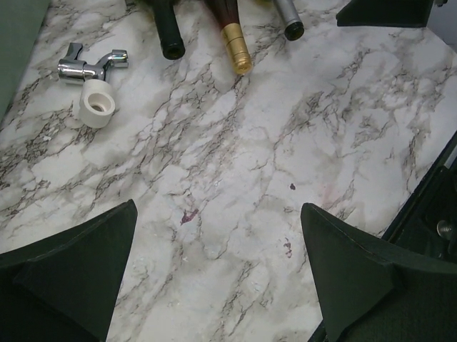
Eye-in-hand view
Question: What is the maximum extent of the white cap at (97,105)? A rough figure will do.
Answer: around 6 cm

